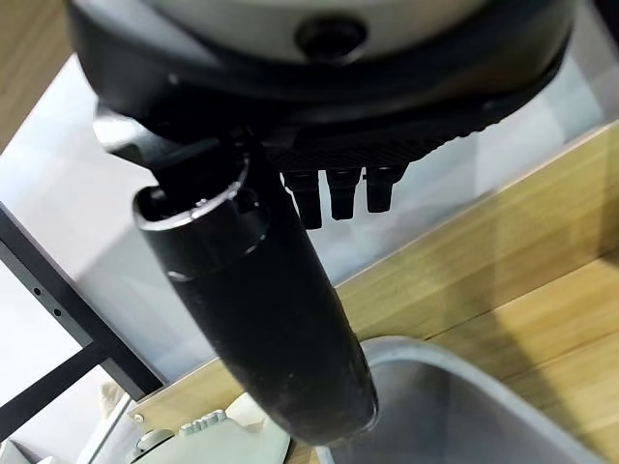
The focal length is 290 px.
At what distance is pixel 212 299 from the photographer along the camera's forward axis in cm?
6.3

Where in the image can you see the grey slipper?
(465,405)

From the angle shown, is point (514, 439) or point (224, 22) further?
point (514, 439)

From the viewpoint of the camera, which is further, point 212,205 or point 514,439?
point 514,439

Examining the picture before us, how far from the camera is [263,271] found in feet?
0.202

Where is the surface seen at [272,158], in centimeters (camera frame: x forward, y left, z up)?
(6.9, 0.8, 2.0)

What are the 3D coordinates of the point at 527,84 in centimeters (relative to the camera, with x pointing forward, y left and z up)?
(6.0, -4.5, 3.2)

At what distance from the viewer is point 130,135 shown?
0.187ft

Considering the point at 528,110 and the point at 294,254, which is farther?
the point at 528,110

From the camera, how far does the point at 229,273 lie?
0.059m

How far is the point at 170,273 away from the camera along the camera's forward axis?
61mm

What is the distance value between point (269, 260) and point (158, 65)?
0.038m

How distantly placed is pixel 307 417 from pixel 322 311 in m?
0.038

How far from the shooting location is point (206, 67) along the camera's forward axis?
45mm

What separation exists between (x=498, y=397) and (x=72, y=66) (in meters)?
0.372

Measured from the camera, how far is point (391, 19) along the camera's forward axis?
47mm

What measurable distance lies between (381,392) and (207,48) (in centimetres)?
20.0

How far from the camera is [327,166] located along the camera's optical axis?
79mm
